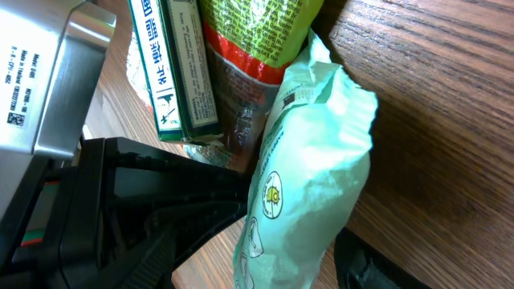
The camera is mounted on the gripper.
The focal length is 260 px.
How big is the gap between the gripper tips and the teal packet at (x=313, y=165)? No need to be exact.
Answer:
approx. 0.04 meters
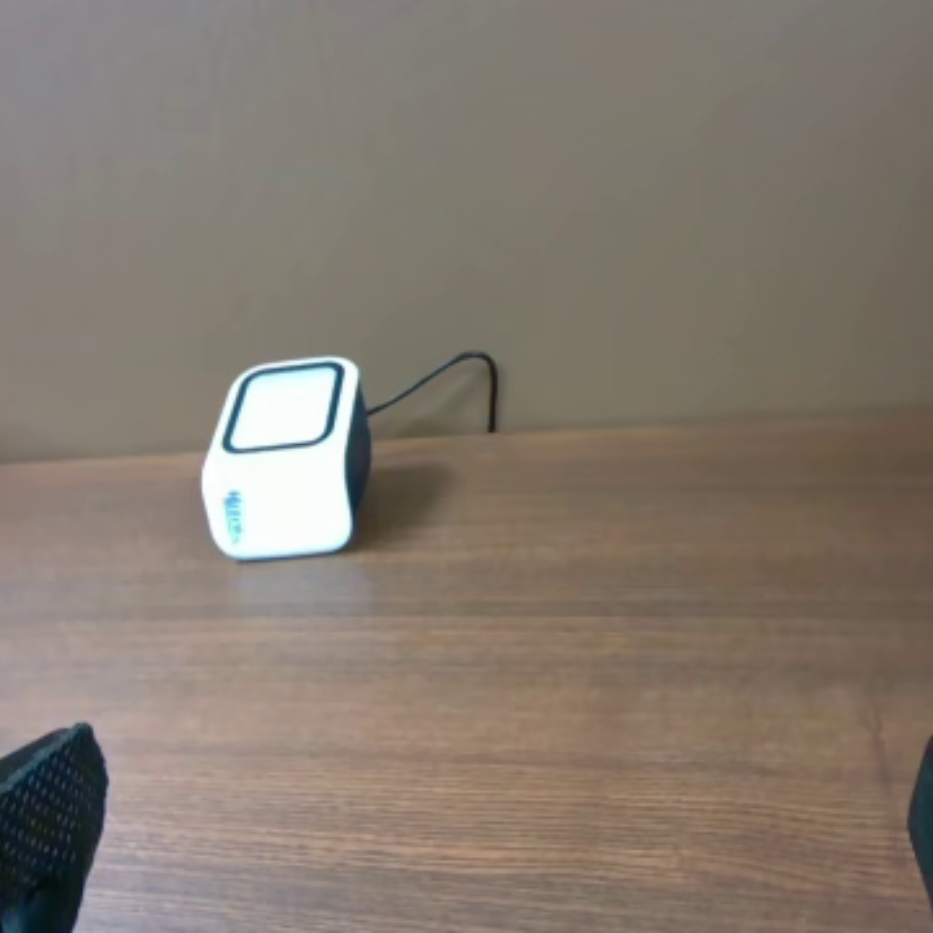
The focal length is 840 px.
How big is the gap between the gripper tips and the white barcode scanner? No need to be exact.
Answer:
approx. 0.42 meters
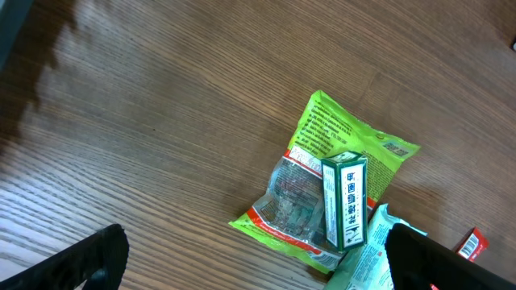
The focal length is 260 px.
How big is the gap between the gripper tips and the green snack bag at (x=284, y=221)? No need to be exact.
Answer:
approx. 0.16 meters
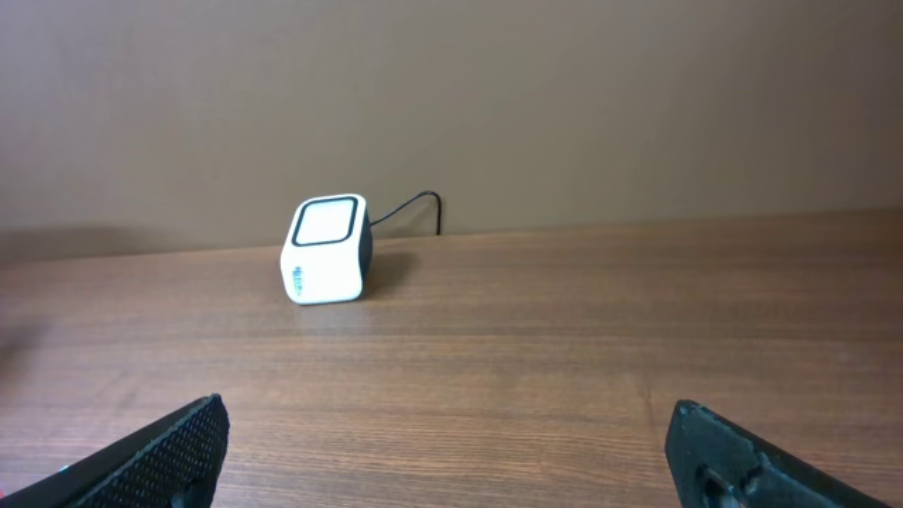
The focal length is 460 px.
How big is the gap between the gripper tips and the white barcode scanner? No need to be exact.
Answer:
approx. 0.42 meters
